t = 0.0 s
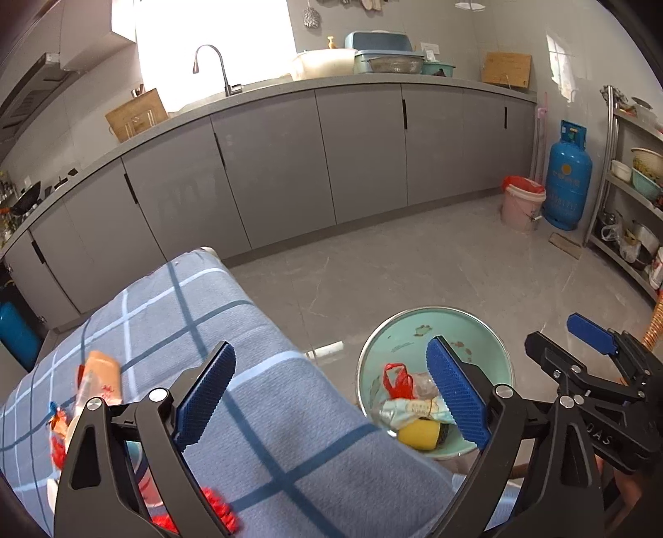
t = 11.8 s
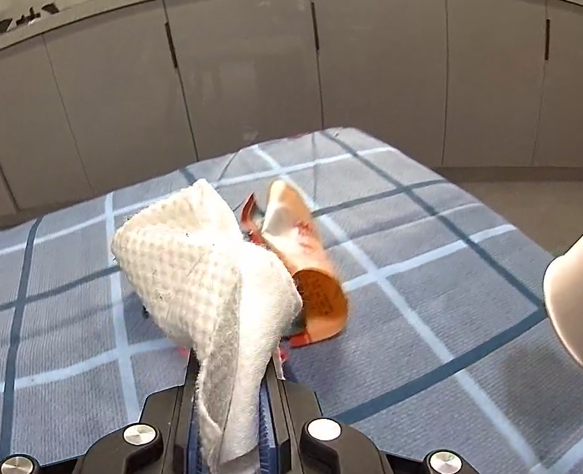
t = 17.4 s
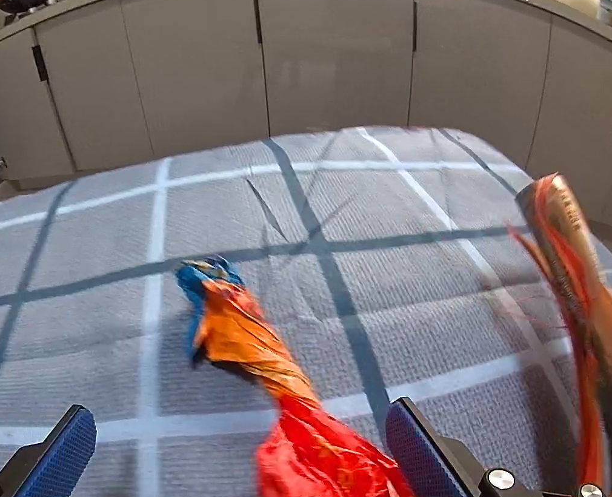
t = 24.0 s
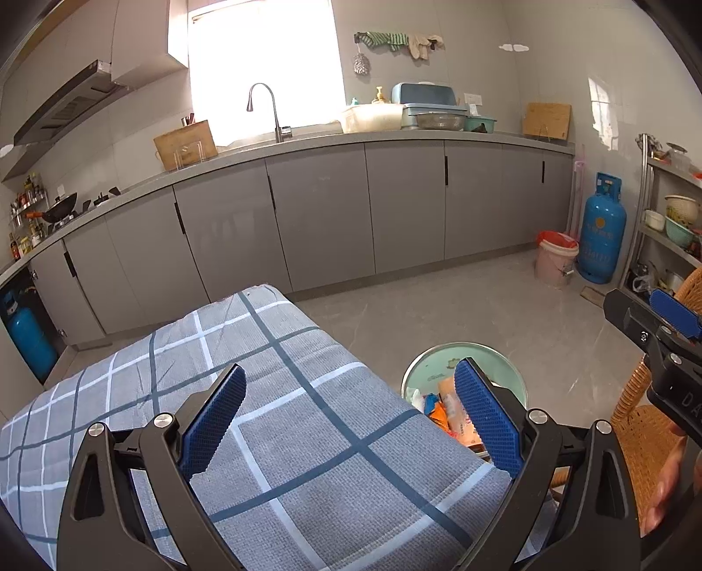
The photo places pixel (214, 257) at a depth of 112.7 centimeters.
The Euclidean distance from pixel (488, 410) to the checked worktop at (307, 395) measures 26.1 centimeters.
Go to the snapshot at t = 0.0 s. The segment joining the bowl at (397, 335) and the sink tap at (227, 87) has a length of 140.2 centimeters.
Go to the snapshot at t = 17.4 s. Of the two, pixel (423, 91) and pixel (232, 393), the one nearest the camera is pixel (232, 393).
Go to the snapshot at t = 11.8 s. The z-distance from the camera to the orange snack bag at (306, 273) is 25.6 centimeters.
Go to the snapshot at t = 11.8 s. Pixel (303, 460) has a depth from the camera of 7.1 centimeters.
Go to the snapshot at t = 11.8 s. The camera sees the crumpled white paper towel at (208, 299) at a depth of 10.7 centimeters.
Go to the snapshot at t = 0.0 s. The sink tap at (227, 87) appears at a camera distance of 101.8 centimeters.
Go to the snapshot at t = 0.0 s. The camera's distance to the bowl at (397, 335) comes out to 37.7 centimeters.
